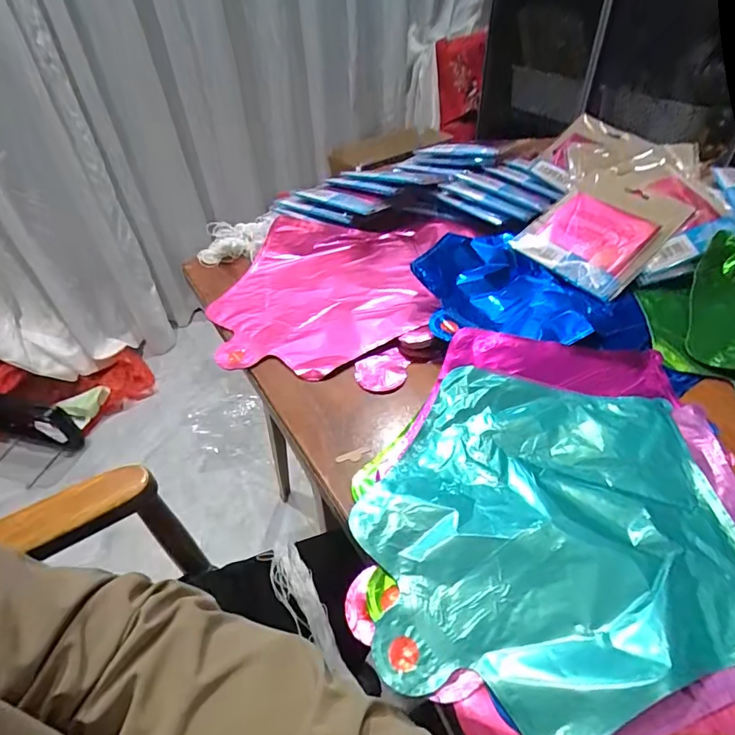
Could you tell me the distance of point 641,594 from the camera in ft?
0.835

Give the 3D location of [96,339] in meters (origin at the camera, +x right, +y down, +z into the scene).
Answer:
(-0.898, -0.092, 1.538)

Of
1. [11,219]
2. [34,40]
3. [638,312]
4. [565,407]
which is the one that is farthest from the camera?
[11,219]

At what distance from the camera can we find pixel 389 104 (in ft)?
7.307

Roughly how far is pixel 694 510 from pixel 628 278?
245 millimetres

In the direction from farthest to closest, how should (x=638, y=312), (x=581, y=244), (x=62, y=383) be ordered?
(x=62, y=383), (x=581, y=244), (x=638, y=312)

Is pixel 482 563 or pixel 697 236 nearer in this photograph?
pixel 482 563

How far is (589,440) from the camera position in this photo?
33.3 centimetres

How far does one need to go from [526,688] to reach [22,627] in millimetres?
234

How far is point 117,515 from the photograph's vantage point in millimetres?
500

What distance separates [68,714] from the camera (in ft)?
0.680

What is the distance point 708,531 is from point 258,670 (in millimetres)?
271

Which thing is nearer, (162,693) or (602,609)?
(162,693)

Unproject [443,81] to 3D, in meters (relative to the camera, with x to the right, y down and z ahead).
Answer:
(0.350, -1.314, 2.130)

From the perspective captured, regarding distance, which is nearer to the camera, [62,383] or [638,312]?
[638,312]

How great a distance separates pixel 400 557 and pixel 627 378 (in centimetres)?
23.3

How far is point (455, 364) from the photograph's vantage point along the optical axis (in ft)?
1.260

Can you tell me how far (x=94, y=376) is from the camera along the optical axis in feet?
4.915

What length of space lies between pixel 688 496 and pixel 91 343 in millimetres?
1657

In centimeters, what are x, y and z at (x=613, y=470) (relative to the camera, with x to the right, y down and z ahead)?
(16.8, 7.0, 31.7)

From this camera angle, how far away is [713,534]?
0.923 ft

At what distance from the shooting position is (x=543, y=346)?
38.4cm

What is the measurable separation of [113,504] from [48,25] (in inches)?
44.90
